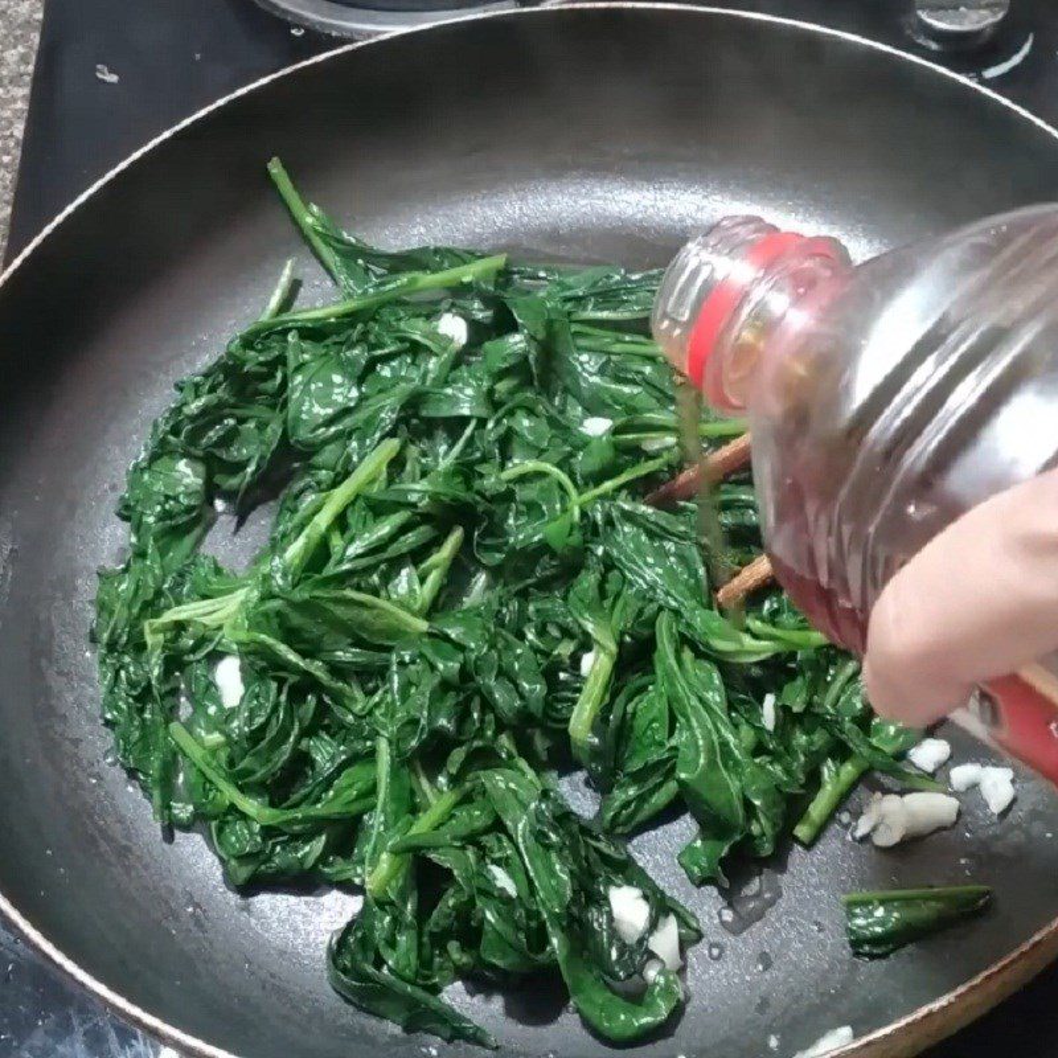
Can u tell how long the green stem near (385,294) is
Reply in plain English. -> About 62 millimetres, I think.
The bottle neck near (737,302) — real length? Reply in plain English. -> Best guess, 31 millimetres.
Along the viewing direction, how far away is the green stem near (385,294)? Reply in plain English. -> About 405 millimetres from the camera.
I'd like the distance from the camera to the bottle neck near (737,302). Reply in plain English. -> That's 309 millimetres.
